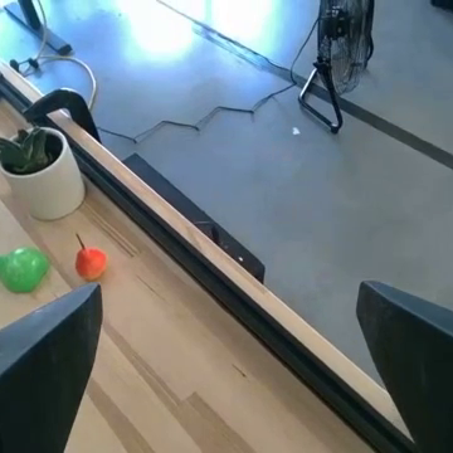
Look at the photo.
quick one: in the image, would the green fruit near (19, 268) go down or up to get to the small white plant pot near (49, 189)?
up
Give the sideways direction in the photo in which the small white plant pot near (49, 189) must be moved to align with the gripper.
right
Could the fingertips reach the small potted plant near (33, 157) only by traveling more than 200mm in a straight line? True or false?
true
